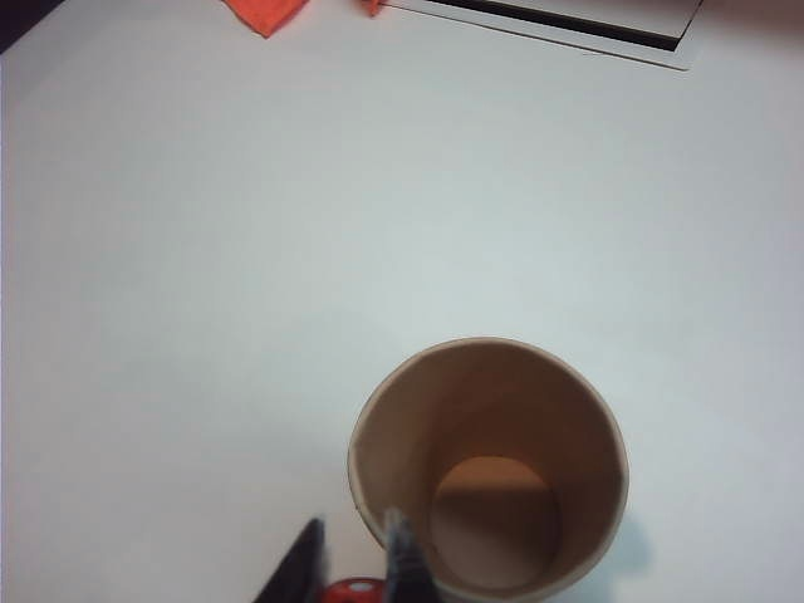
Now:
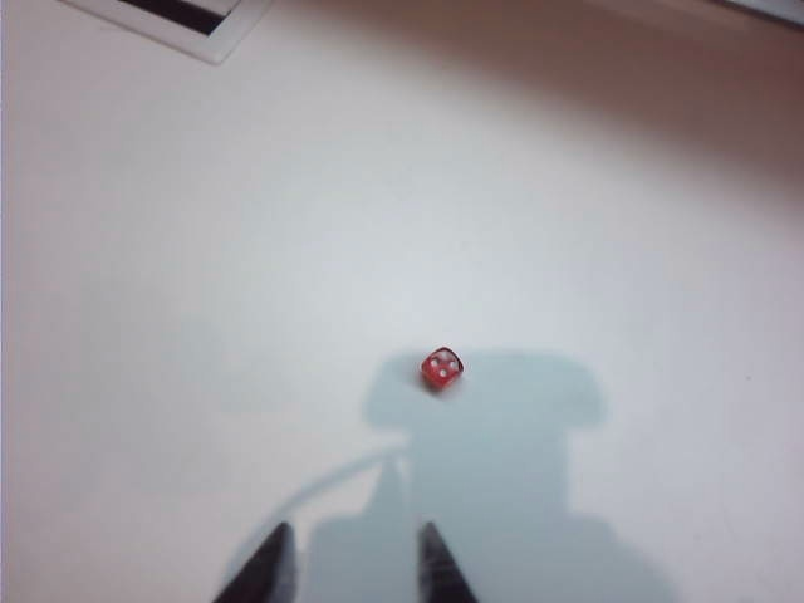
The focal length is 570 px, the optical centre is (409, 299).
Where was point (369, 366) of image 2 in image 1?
out of view
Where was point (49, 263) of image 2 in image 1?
[608, 206]
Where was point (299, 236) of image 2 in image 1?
out of view
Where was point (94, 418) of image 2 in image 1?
[692, 305]
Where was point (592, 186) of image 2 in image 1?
out of view
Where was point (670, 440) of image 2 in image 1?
out of view
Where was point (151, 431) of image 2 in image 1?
[743, 312]
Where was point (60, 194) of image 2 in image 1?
[596, 162]
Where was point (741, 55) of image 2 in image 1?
out of view
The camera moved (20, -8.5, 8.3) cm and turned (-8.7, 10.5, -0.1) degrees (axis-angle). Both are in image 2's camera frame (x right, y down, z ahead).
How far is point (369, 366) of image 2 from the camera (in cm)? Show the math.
Match in image 1: out of view, so can't triangulate
Depth ≈ 22.1 cm
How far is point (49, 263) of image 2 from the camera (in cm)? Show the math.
Match in image 1: (608, 206)
Lens distortion: small
With the camera's turn undone = (608, 206) rotated by (8.7, -10.5, 0.1) degrees = (502, 121)
Shift in x = 502 − 49 = 453 px
Pixels from centre = 502 − 409 = 93 px
Depth = (focal length × move right − pixels from centre × move ahead) ÷ shift = (570 × 20 − 93 × 8.3) ÷ 453 = (11400 − 771.9) ÷ 453 = 10628.1 ÷ 453 = 23.5 cm
